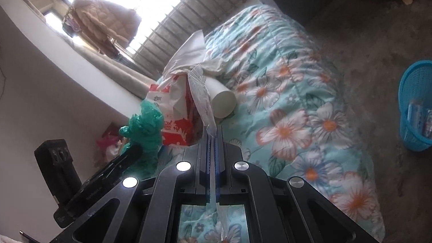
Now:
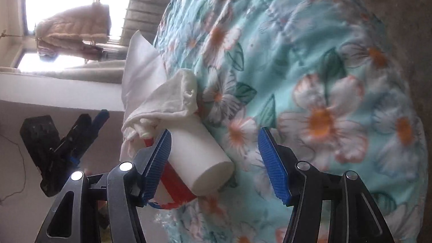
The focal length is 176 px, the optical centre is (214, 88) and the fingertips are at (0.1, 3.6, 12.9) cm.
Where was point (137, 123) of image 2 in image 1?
[187, 68]
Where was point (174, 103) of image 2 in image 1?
[212, 67]
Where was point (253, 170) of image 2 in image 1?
[249, 99]
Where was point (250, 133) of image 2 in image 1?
[250, 84]
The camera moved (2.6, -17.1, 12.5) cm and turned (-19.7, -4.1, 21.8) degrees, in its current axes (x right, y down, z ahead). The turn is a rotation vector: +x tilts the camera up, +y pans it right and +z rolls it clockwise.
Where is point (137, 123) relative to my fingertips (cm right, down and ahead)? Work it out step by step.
Match in image 1: (187, 68)
Lens distortion: small
Without the rotation = (187, 68) rotated by (19.7, 4.1, -21.8) degrees = (180, 14)
Shift in y = 14 - 123 = -109 px
Pixels from centre = 14 - 88 = -74 px
Depth = (focal length · move down - pixels from centre · move ahead) / shift = (176 · (-17.1) - (-74) · 12.5) / (-109) = (-3009.6 - (-925)) / (-109) = -2084.6 / (-109) = 19.1 cm
Right of the camera ≈ -9.2 cm
Down from the camera ≈ 4.1 cm
From the fingertips = (right, down, depth) - fingertips = (-9.2, 4.1, 19.1) - (0.1, 3.6, 12.9) = (-9.3, 0.5, 6.2) cm
Would closing now pinch that exact spot? no
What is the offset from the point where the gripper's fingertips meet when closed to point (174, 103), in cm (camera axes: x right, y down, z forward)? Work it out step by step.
Match in image 1: (212, 67)
Lens distortion: small
Without the rotation = (212, 67) rotated by (19.7, 4.1, -21.8) degrees = (204, 2)
Shift in y = 2 - 103 = -101 px
Pixels from centre = 2 - 88 = -86 px
Depth = (focal length · move down - pixels from centre · move ahead) / shift = (176 · (-17.1) - (-86) · 12.5) / (-101) = (-3009.6 - (-1075)) / (-101) = -1934.6 / (-101) = 19.2 cm
Right of the camera ≈ -4.5 cm
Down from the camera ≈ 1.6 cm
From the fingertips = (right, down, depth) - fingertips = (-4.5, 1.6, 19.2) - (0.1, 3.6, 12.9) = (-4.6, -2.0, 6.3) cm
Would closing now pinch that exact spot? no
